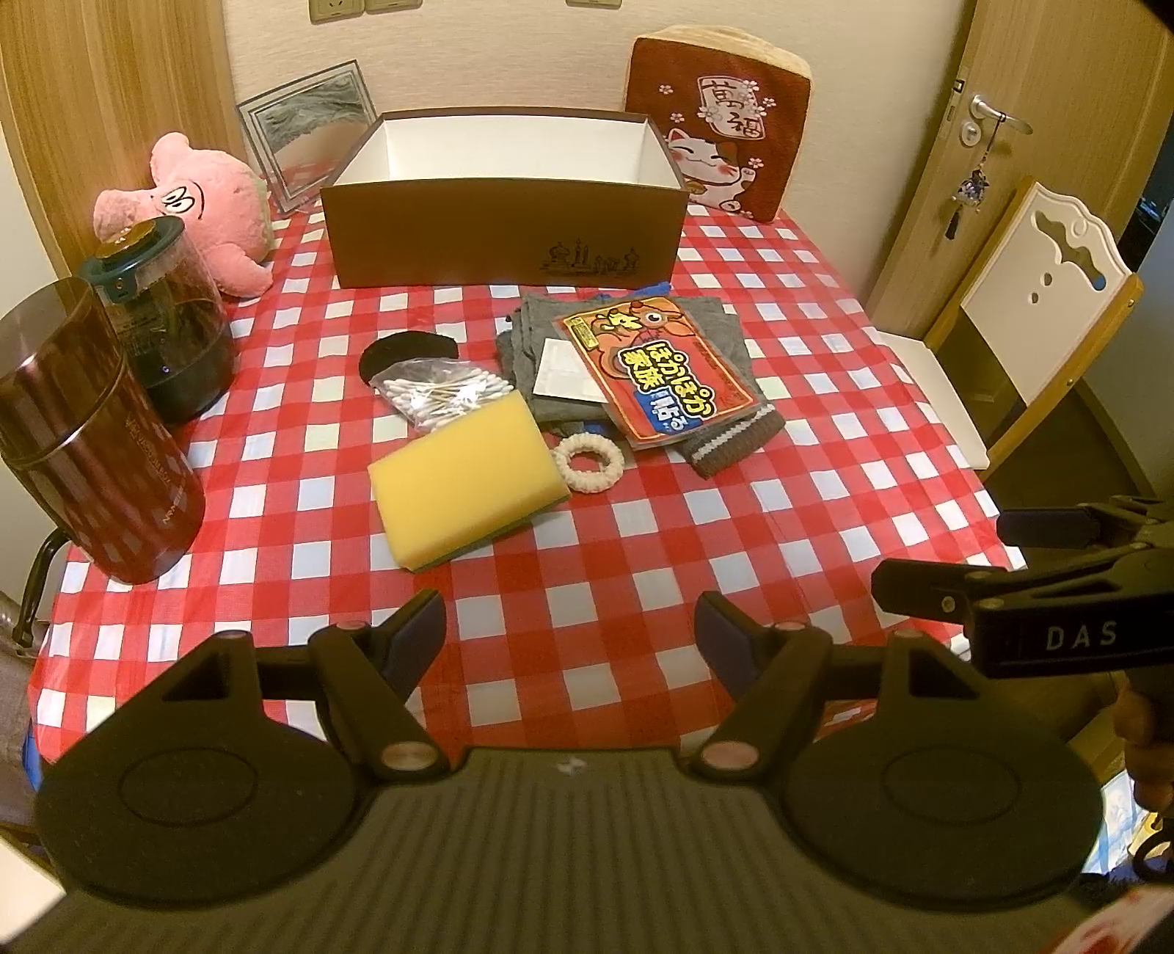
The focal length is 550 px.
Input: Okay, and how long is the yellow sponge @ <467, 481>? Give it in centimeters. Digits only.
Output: 10.9
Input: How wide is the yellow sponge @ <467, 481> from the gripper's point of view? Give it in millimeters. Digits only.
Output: 74
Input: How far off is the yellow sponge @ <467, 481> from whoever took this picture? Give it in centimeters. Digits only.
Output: 31.9
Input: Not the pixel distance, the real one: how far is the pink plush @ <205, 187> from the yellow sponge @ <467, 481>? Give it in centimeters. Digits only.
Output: 42.6
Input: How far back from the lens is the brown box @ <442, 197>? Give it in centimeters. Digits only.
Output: 43.6
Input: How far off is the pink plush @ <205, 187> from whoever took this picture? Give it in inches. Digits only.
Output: 15.9
